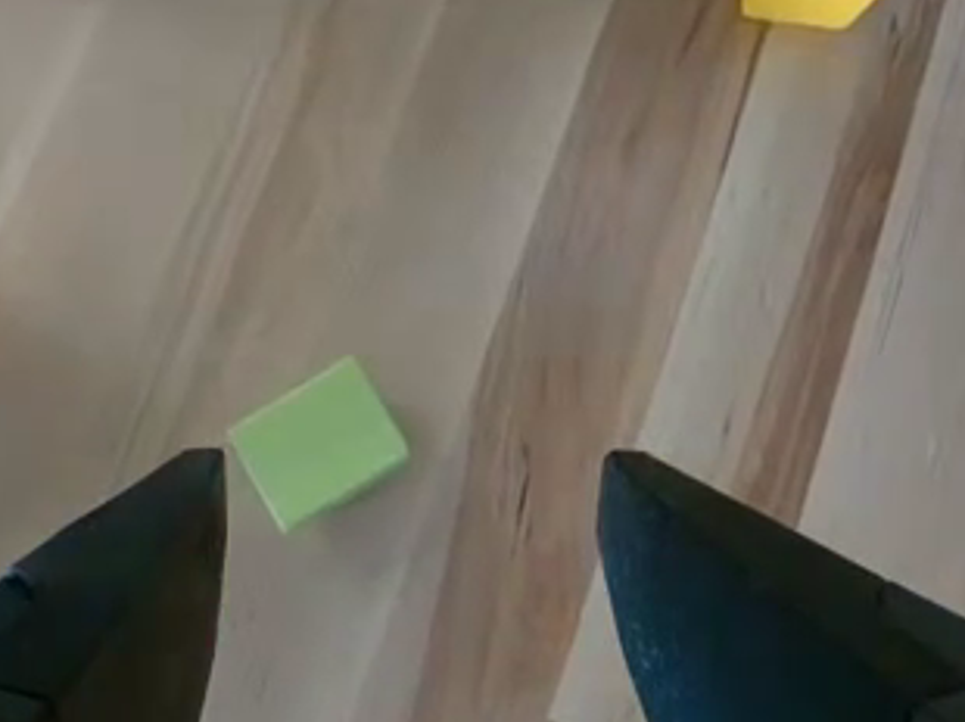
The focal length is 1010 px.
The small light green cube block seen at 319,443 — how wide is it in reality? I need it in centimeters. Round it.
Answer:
4 cm
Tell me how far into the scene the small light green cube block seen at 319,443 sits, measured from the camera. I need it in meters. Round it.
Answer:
0.25 m
